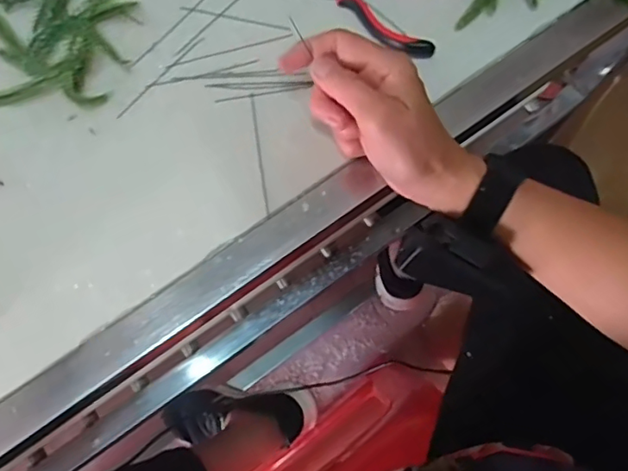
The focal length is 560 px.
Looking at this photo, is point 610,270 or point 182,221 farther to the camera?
point 182,221

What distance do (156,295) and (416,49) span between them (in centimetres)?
26.0

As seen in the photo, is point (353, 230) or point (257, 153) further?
point (353, 230)

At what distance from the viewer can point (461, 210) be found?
359mm

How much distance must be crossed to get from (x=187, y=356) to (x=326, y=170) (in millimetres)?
286

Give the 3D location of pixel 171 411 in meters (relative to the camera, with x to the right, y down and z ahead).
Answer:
(-0.238, 0.291, 0.933)

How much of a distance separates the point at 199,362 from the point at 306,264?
0.491 ft

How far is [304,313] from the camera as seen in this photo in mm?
1110

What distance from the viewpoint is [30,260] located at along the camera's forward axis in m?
0.376

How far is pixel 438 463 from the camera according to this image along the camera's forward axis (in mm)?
431

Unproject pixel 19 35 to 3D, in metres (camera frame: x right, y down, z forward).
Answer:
(-0.233, -0.157, 0.423)

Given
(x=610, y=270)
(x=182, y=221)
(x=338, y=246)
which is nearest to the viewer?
(x=610, y=270)

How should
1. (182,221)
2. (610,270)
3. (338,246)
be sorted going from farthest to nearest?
(338,246), (182,221), (610,270)

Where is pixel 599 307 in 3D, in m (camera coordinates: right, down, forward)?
(0.179, 0.045, 0.364)

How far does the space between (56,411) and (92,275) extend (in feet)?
0.288

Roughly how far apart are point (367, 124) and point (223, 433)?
65.4cm

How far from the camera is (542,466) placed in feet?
1.201

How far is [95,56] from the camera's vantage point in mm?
416

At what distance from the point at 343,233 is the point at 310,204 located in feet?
0.731

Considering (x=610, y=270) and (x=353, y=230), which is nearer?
(x=610, y=270)

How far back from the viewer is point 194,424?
92.4 cm

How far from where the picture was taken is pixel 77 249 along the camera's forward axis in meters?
0.380

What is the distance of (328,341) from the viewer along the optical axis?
1.113 meters
